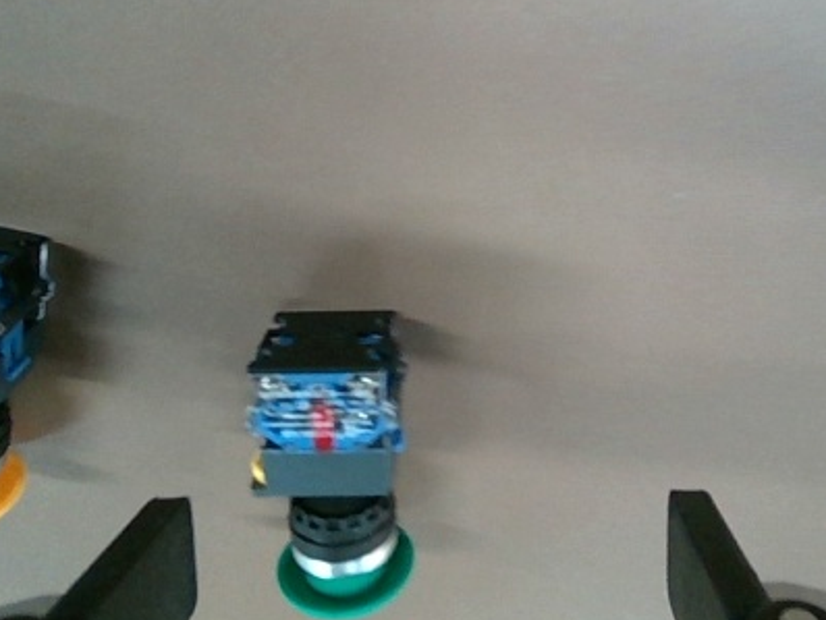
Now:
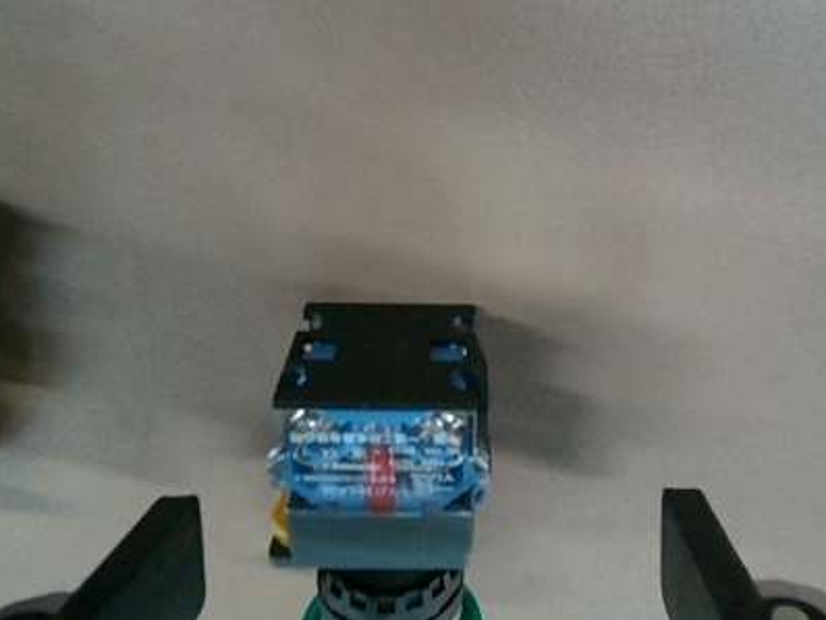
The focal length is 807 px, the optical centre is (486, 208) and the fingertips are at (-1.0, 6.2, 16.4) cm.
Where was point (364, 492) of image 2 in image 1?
[312, 435]
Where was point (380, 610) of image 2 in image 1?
[329, 529]
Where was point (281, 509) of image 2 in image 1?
[257, 452]
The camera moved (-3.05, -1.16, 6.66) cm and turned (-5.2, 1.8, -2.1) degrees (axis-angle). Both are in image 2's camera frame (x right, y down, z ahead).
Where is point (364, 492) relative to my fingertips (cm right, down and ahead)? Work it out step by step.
In image 1: (312, 435)
Lens distortion: small
Without the rotation = (312, 435) rotated by (5.2, -1.8, 2.1) degrees = (282, 352)
Shift in y = 352 - 492 = -140 px
Pixels from centre = 352 - 208 = 144 px
Depth = (focal length · move down - pixels from centre · move ahead) / shift = (807 · (-1.16) - 144 · 6.66) / (-140) = (-936.12 - 959.04) / (-140) = -1895.16 / (-140) = 13.5 cm
Right of the camera = (x - centre x) · depth / focal length = (364 - 486) · 13.5 / 807 = -2.0 cm
Down from the camera = (y - centre y) · depth / focal length = (492 - 208) · 13.5 / 807 = 4.8 cm
Offset = (right, down, depth) - fingertips = (-2.0, 4.8, 13.5) - (-1.0, 6.2, 16.4) = (-1.0, -1.4, -2.9) cm
Between the fingers? maybe
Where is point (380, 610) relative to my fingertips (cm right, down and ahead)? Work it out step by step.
In image 1: (329, 529)
Lens distortion: small
Without the rotation = (329, 529) rotated by (5.2, -1.8, 2.1) degrees = (298, 443)
Shift in y = 443 - 610 = -167 px
Pixels from centre = 443 - 208 = 235 px
Depth = (focal length · move down - pixels from centre · move ahead) / shift = (807 · (-1.16) - 235 · 6.66) / (-167) = (-936.12 - 1565.1) / (-167) = -2501.22 / (-167) = 15.0 cm
Right of the camera = (x - centre x) · depth / focal length = (380 - 486) · 15.0 / 807 = -2.0 cm
Down from the camera = (y - centre y) · depth / focal length = (610 - 208) · 15.0 / 807 = 7.5 cm
Offset = (right, down, depth) - fingertips = (-2.0, 7.5, 15.0) - (-1.0, 6.2, 16.4) = (-1.0, 1.3, -1.4) cm
Between the fingers? maybe
